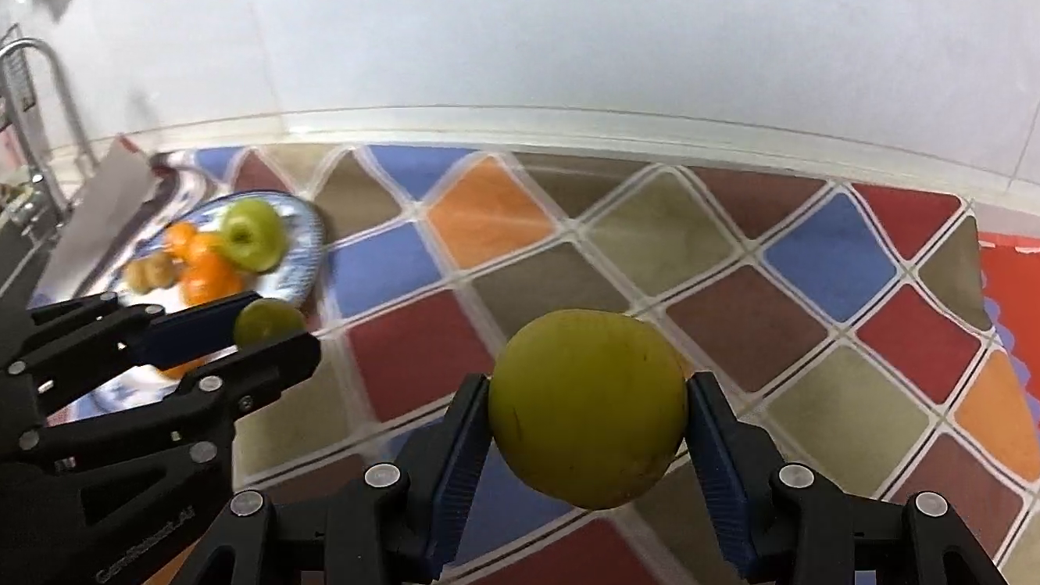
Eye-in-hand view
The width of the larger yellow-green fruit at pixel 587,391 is 4.6 cm.
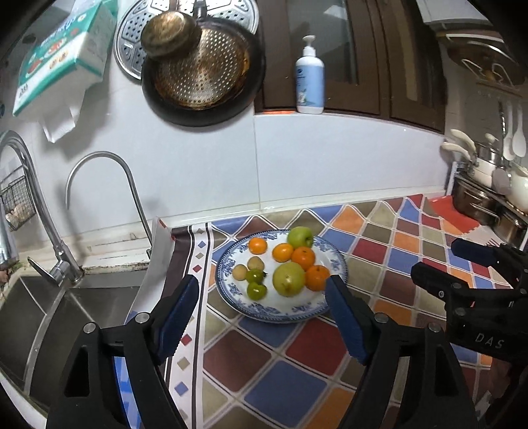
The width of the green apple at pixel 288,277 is 4.5 cm.
